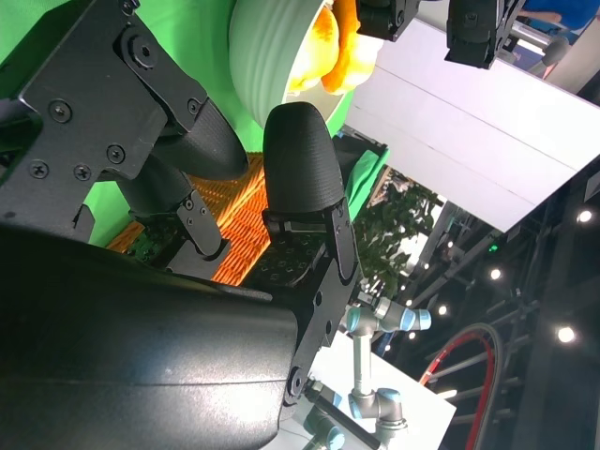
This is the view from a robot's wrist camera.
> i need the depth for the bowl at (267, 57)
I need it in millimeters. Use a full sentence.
The bowl at (267, 57) is at a depth of 312 millimeters.
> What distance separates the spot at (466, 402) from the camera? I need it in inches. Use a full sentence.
The distance between the lens and the spot at (466, 402) is 173.0 inches.
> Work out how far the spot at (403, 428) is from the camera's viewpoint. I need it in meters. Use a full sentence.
The z-distance from the camera to the spot at (403, 428) is 1.510 meters.
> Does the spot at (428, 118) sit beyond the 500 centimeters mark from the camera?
Nope.
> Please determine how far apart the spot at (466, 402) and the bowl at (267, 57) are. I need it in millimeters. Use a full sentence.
Measured in 3D, the distance from the spot at (466, 402) to the bowl at (267, 57) is 5100 millimeters.
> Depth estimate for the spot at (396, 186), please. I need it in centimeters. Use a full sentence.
From the lens, the spot at (396, 186) is about 362.4 centimeters away.
